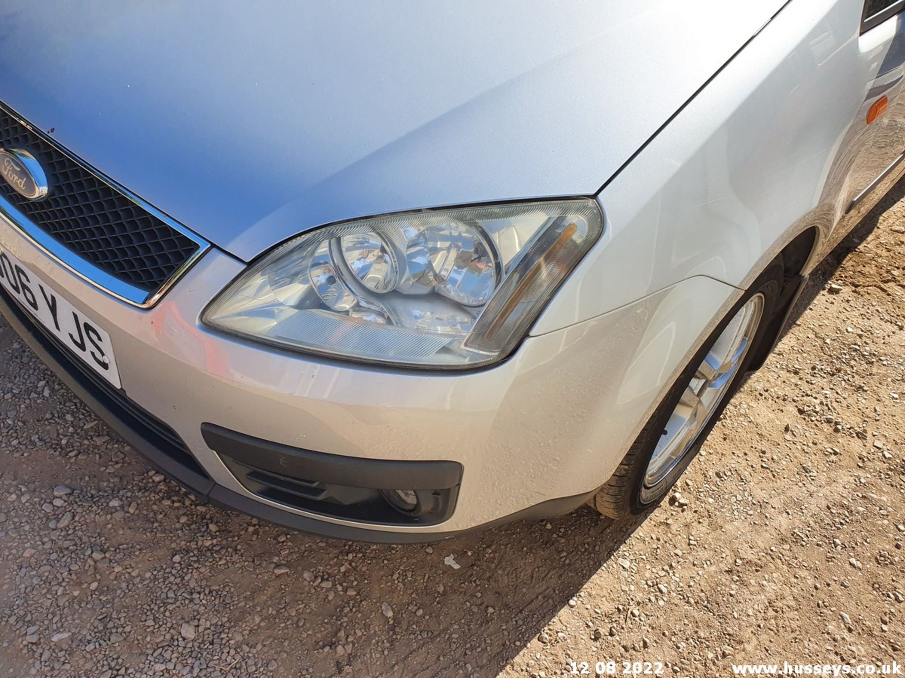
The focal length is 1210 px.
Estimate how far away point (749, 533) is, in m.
2.322
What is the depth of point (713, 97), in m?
1.729
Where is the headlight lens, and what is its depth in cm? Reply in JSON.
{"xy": [412, 283], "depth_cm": 169.6}
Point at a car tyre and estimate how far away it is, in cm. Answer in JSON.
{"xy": [654, 437], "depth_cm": 201.2}
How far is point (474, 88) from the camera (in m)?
1.740
